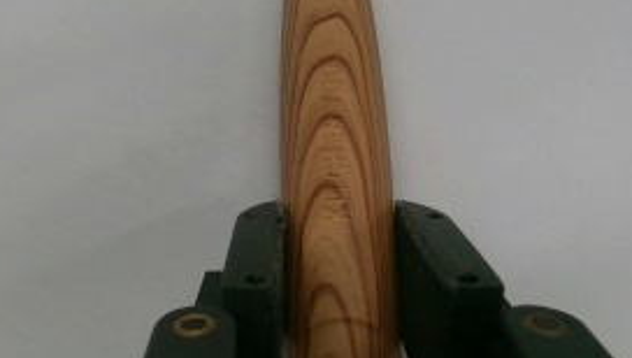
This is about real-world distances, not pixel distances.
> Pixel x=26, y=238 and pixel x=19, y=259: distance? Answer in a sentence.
Taking depth into account, pixel x=26, y=238 and pixel x=19, y=259 are 0.5 cm apart.
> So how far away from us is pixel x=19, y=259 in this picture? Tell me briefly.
Pixel x=19, y=259 appears at a camera distance of 10.8 cm.
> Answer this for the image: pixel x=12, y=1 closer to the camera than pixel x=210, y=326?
No.
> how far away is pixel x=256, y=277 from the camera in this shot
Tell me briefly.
The range from the camera to pixel x=256, y=277 is 7.2 cm.
